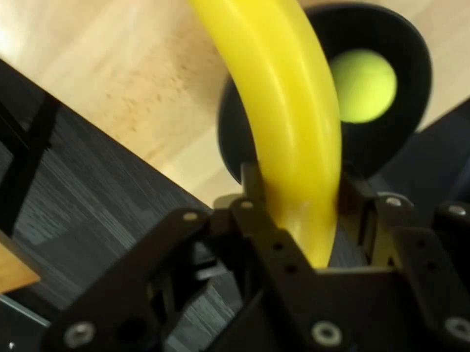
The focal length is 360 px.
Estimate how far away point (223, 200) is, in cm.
14.1
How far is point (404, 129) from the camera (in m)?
0.275
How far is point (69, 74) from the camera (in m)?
0.274
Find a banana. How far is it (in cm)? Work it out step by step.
Position in the image: (285, 98)
Edge pixels: (252, 135), (338, 103)
Span in the image = √((338 − 252)² + (135 − 103)²) = 92 px
Physical span ≈ 3.6 cm
Distance = focal length × physical span ÷ span in the image = 360 × 3.6 ÷ 92 = 14.1 cm
